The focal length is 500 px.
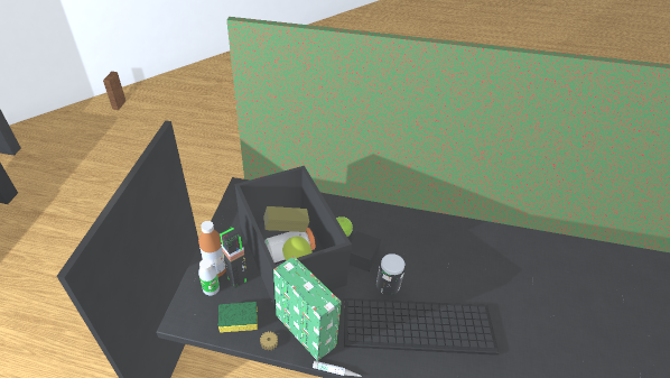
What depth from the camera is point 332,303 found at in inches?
40.83

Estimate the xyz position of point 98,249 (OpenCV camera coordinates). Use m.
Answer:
(-0.587, 0.150, 1.179)

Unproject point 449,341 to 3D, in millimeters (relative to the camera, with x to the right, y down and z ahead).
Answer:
(269, 360, 1193)

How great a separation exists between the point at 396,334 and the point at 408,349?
0.140 feet

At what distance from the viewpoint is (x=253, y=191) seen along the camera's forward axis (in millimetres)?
1346

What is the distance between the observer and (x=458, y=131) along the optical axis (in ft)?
4.771

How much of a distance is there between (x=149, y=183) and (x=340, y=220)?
1.831 feet

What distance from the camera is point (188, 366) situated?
6.051ft

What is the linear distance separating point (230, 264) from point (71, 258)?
371mm

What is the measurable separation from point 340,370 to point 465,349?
30.1cm

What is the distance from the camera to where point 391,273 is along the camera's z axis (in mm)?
1225

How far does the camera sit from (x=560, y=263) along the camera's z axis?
1.403 metres

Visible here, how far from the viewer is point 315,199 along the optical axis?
132.9 centimetres

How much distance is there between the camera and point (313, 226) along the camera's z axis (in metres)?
1.418

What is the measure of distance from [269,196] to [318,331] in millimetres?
461

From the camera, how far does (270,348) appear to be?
45.46 inches

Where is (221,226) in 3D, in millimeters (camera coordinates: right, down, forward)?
(-333, 108, 1428)
